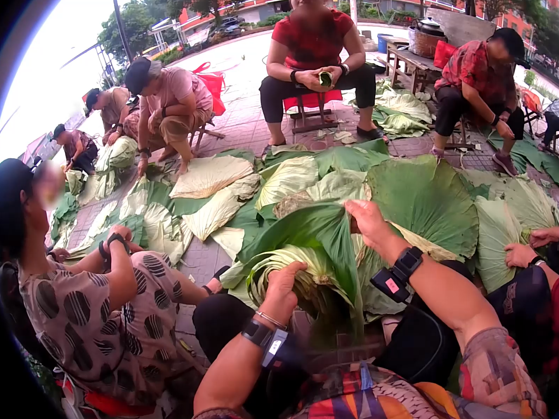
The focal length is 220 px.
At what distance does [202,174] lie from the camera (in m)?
1.24

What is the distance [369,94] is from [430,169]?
634mm

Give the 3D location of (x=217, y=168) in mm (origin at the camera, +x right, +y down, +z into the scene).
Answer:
(-376, -243, 1241)

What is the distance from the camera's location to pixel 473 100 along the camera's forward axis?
0.61 meters

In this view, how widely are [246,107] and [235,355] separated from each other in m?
1.94

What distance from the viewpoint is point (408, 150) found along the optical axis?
3.461 ft

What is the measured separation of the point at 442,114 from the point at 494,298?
0.83 metres

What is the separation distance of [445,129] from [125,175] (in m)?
2.34

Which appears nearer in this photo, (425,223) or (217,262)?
(425,223)

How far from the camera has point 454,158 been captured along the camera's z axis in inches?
37.13

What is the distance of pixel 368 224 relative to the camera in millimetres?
351

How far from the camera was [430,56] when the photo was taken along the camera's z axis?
111.3cm

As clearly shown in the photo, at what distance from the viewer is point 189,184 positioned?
1184 mm

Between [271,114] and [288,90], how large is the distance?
0.19m

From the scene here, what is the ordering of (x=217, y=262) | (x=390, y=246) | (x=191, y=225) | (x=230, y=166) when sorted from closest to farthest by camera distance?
(x=390, y=246), (x=217, y=262), (x=191, y=225), (x=230, y=166)

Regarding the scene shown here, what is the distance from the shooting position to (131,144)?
1388mm

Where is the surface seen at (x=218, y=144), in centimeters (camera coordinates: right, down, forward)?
(-46.8, -47.8, 151.5)

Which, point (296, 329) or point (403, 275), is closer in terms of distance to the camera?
point (403, 275)

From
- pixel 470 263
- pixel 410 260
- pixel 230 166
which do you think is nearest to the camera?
pixel 410 260

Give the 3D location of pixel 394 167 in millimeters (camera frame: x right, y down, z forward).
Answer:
(406, -152, 680)

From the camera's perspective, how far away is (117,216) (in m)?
1.24

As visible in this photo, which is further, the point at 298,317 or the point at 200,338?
the point at 298,317

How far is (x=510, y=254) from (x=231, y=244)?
109.0cm
